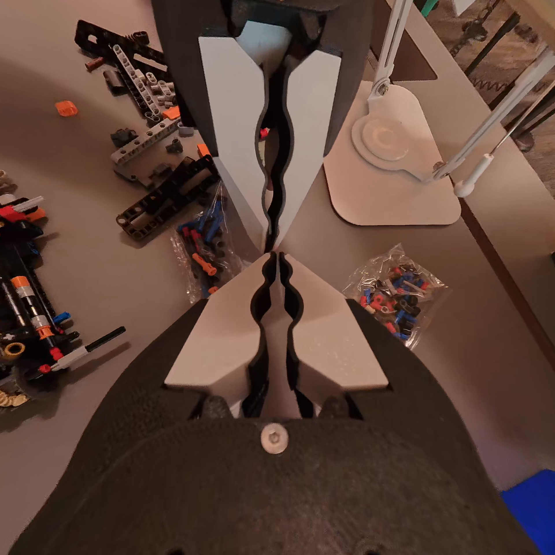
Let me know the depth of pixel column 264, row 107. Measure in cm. Roughly 10.6 centimeters from the viewpoint.
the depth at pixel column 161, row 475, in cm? Its depth is about 4.4 centimeters.
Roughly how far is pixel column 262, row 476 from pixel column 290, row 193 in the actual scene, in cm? Around 12.0 centimeters, point to point.
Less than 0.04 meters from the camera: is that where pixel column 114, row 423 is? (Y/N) N.
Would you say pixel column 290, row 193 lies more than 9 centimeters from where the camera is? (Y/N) Y.
